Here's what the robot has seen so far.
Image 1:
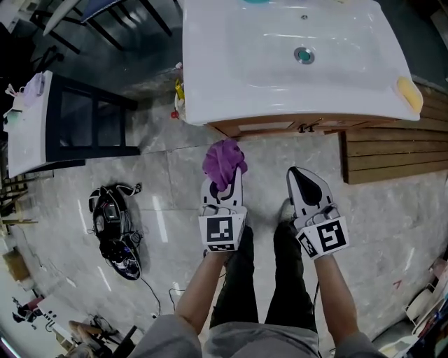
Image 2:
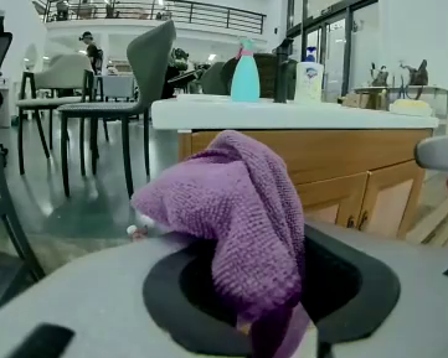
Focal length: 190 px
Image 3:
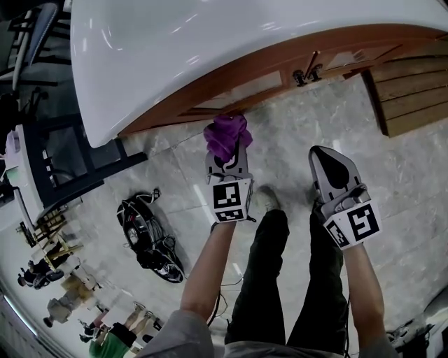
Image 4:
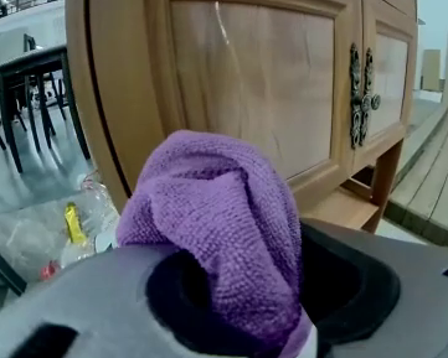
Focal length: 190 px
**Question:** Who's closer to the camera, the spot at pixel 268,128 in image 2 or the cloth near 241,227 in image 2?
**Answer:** the cloth near 241,227 in image 2

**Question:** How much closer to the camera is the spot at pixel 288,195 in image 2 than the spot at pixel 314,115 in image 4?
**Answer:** 9.4 centimeters

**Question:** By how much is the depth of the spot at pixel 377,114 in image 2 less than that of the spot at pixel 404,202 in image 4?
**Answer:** 28.5 centimeters

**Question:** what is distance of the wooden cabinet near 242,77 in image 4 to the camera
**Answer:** about 13.4 centimeters

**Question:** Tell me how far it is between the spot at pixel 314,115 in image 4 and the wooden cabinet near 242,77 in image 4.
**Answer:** about 10.1 centimeters

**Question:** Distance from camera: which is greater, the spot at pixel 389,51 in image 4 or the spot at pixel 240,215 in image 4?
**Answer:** the spot at pixel 389,51 in image 4

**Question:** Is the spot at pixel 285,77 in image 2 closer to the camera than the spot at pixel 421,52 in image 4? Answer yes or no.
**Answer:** yes

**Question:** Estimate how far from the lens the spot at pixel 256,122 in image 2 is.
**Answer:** about 18.6 centimeters

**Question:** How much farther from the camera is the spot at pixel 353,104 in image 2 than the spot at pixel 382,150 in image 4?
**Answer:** 175.2 centimeters

